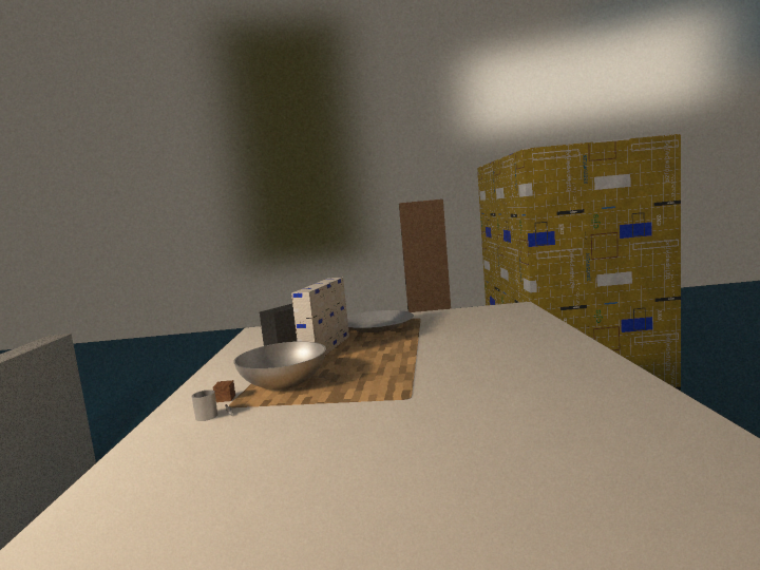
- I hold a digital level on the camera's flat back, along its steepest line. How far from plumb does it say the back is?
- about 9°
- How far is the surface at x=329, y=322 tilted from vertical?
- about 0°
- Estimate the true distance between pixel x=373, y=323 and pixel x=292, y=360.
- about 0.37 m
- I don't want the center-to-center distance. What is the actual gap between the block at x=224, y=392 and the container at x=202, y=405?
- about 0.04 m
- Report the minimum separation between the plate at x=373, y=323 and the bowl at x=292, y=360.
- about 0.23 m
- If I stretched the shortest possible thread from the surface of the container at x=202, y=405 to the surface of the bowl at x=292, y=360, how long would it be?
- about 0.07 m
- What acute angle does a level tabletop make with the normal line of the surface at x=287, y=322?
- about 0°
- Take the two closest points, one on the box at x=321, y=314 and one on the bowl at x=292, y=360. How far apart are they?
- about 0.03 m
